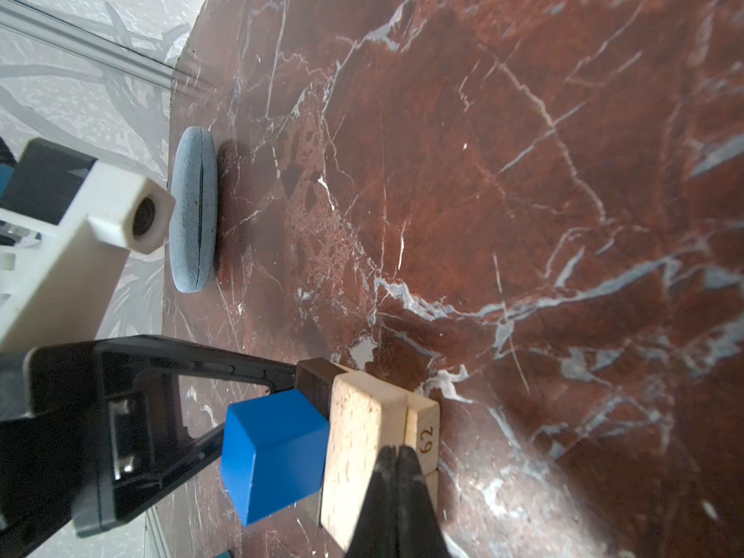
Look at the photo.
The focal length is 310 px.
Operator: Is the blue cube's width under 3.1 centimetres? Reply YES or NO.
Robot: NO
